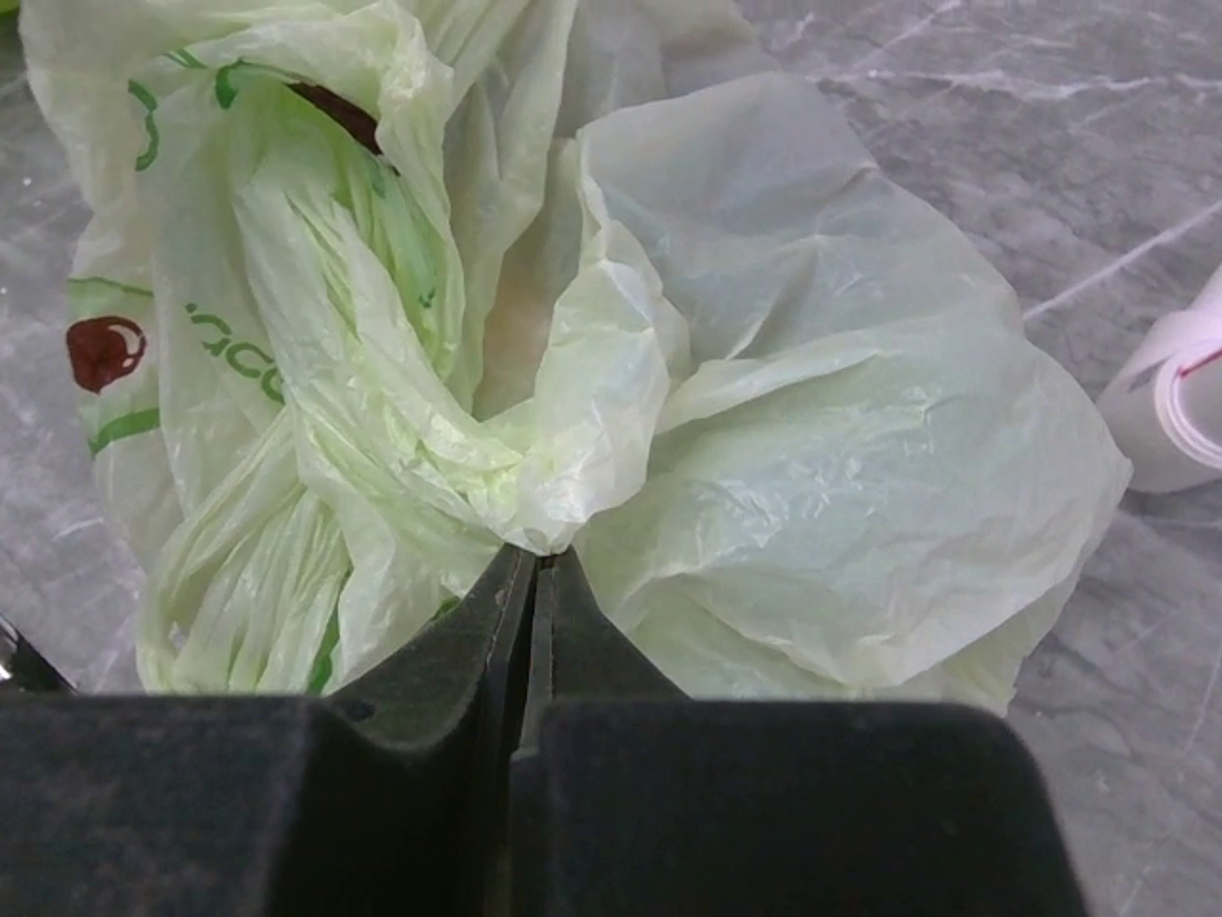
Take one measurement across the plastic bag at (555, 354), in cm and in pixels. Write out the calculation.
Actual span ≈ 20.3 cm
Edges: (73, 354), (1041, 354)
Apparent span = 1041 − 73 = 968 px
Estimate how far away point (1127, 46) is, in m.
0.27
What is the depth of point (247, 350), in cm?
16.4
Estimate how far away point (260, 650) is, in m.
0.16
